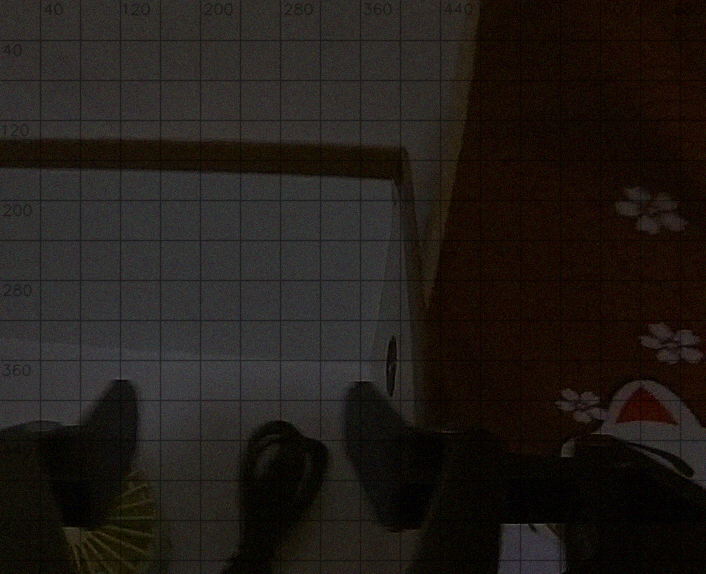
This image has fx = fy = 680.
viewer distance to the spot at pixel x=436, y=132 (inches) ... 14.4
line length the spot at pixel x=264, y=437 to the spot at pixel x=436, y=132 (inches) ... 7.4
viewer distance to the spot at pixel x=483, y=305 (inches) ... 7.9
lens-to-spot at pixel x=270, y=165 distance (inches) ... 8.9
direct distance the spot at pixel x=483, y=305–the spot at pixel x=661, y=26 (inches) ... 3.9
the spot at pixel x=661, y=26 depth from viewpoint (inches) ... 4.8
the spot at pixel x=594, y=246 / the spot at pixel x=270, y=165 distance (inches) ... 4.3
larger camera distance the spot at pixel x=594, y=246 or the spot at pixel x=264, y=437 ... spot at pixel x=264, y=437
